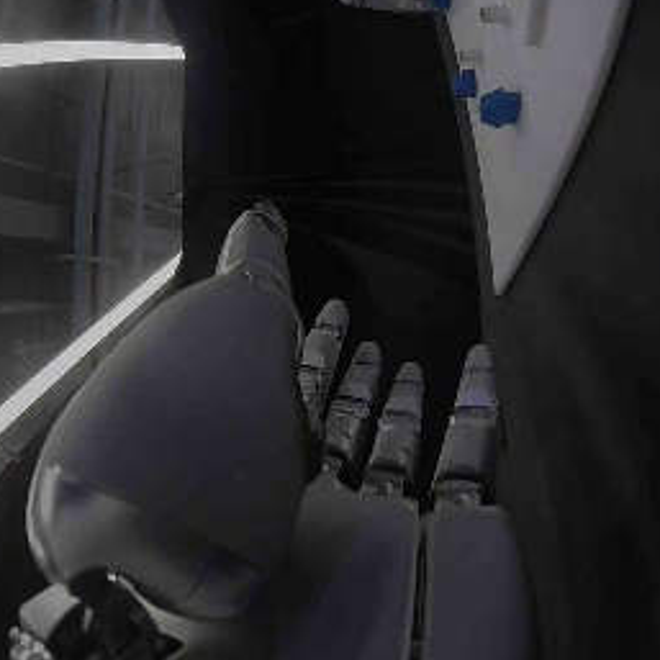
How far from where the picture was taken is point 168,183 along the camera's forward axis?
2.624 m

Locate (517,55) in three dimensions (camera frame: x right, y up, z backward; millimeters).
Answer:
(117, 118, -169)

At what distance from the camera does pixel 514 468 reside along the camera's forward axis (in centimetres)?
23.3

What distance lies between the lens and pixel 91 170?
1.893 metres

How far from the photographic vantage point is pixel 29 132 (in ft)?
4.978

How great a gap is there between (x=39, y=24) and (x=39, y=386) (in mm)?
2104

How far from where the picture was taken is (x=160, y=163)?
251.7 cm

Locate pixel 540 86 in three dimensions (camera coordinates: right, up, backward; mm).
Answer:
(113, 90, -149)

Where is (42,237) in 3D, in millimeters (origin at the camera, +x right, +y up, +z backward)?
(-1790, 420, -1679)

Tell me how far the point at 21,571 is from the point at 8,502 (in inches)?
6.99

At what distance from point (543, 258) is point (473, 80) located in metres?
0.150

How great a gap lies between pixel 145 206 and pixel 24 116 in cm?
107.8

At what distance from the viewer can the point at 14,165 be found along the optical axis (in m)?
1.455

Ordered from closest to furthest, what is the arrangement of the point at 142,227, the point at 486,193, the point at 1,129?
the point at 486,193
the point at 1,129
the point at 142,227

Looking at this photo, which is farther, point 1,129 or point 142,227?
point 142,227

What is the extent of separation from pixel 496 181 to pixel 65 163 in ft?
8.565

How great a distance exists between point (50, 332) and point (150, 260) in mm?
923

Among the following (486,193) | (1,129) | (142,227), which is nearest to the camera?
(486,193)

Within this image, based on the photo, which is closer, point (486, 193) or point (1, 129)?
point (486, 193)

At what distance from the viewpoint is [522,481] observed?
0.215m

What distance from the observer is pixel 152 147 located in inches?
94.83

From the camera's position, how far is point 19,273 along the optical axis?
1567 mm
